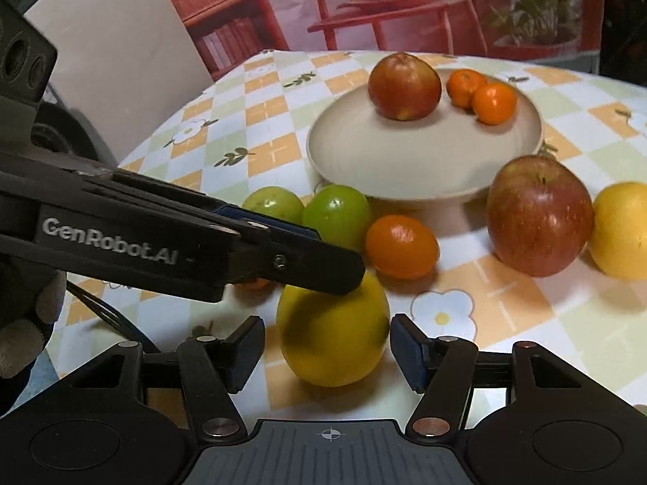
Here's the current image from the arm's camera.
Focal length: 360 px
If this photo were flipped top to bottom, would the mandarin near (401, 247) appear to the right or left of the yellow citrus?
[1] left
[2] right
=> [1]
Reading the picture upward from its lower edge, which comes last, the yellow lemon or the yellow citrus?
[1] the yellow lemon
[2] the yellow citrus
=> [2]
If the picture loses rows of pixels from its bottom, does the red apple outlast the yellow lemon?
[1] no
[2] yes
=> [2]
After rotating the image 180 degrees, would the mandarin near (401, 247) be shown higher than the red apple?
[1] no
[2] yes
=> [2]
If the arm was aimed at the mandarin near (401, 247) but stopped at the yellow citrus, on which side of its target did it miss, left or right?
[1] left
[2] right
=> [2]
